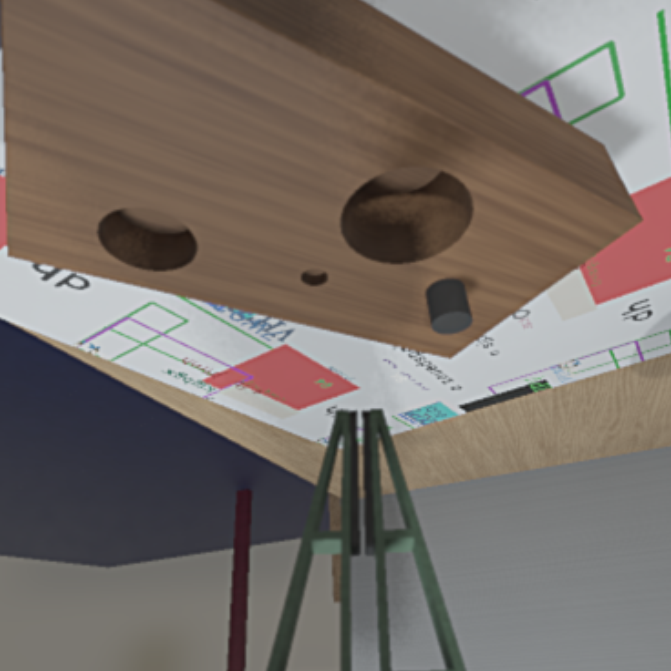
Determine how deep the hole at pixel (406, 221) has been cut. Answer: 0.035m
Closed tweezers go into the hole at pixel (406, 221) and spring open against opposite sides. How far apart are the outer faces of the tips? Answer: 0.042m
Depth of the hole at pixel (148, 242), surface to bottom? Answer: 0.017m
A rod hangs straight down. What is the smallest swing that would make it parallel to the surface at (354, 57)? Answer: 0°
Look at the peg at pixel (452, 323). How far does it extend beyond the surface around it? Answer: 0.015m
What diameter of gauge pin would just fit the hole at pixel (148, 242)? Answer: 0.029m
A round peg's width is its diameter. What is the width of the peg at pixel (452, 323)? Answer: 0.015m
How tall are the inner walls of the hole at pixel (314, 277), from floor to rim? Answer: 0.005m
